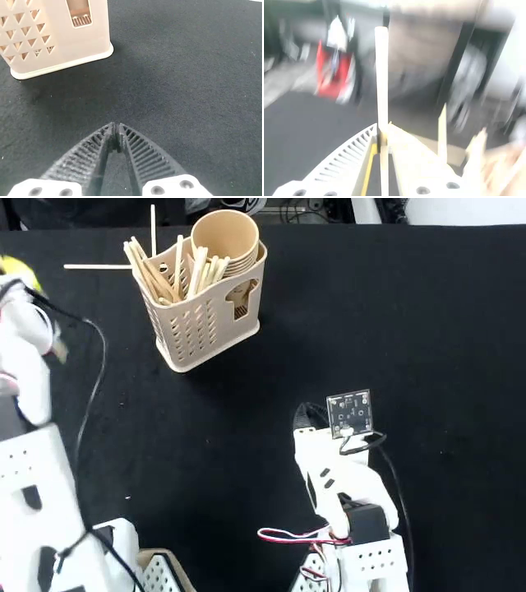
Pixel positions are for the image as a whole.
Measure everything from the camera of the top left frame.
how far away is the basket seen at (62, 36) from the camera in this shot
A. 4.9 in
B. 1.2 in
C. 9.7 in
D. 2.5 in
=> C
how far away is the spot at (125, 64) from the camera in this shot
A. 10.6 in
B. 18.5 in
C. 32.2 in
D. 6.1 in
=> A
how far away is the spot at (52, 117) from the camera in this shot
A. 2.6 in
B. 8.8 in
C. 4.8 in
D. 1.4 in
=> B
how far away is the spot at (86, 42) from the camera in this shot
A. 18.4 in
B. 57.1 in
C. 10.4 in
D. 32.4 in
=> C
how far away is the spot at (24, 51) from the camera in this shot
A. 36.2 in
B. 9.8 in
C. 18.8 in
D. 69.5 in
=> B
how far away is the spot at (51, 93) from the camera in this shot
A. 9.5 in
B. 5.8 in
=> A
